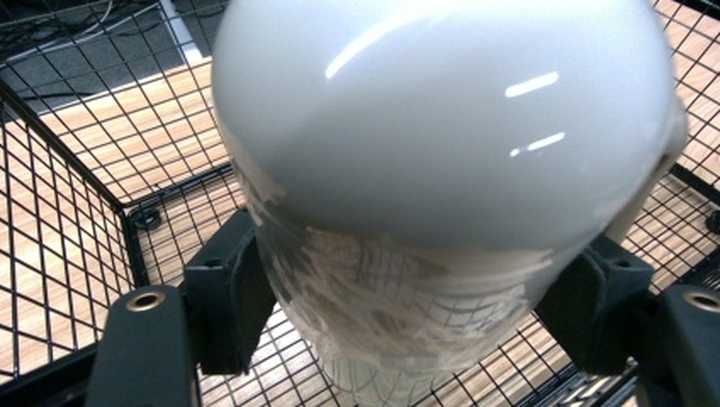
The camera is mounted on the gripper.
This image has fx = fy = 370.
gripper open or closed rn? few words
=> open, jaws spread apart
At what distance from the camera does the spot at (x=4, y=270) appear, in metres? Reply in plain English.
=> The depth is 0.208 m.
Looking at this photo, would you say the spot at (x=423, y=156) is nearer to the camera than the spot at (x=136, y=117)?
=> yes
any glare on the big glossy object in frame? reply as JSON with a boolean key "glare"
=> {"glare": true}
In this picture, how far from the camera is the spot near (x=442, y=170), in metres? Reply in plain English.
=> About 0.030 m from the camera.
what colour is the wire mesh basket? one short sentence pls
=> The wire mesh basket is black.
